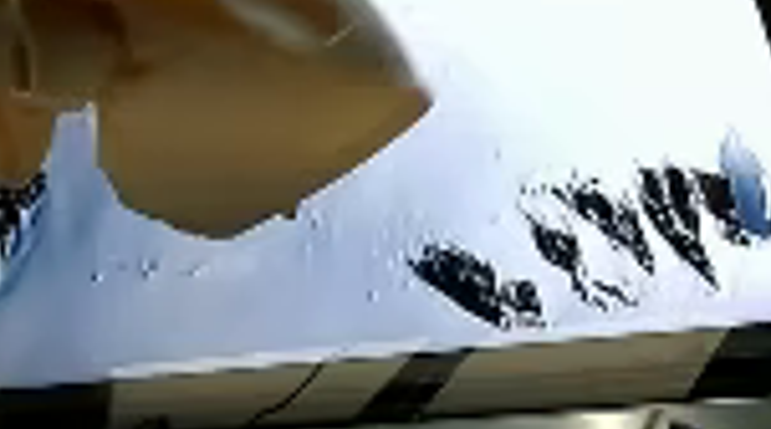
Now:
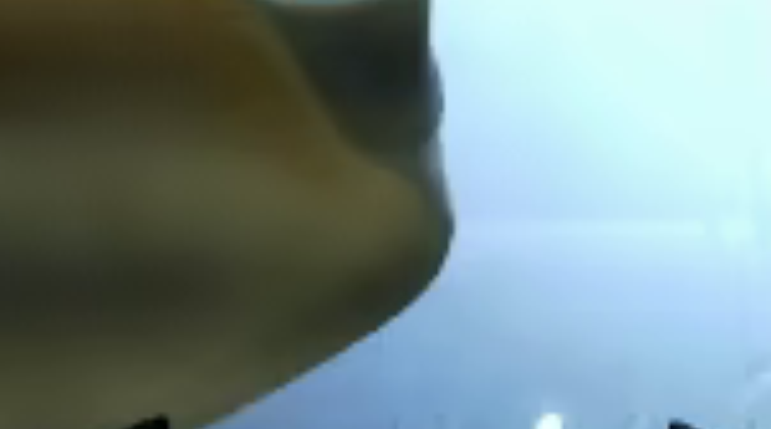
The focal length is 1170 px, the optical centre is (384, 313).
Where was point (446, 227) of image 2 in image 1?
[419, 100]
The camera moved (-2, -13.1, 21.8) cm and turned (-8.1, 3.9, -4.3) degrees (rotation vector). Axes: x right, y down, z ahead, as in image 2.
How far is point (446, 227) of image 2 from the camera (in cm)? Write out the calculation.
Match in image 1: (419, 100)
Lens distortion: small
Corrected for the turn = (419, 100) rotated by (8.1, -3.9, 4.3) degrees = (362, -76)
Shift in y = -76 - 227 = -303 px
Pixels from centre = -76 - 313 = -389 px
Depth = (focal length * move down - pixels from centre * move ahead) / shift = (1170 * (-13.1) - (-389) * 21.8) / (-303) = (-15327 - (-8480.2)) / (-303) = -6846.8 / (-303) = 22.6 cm
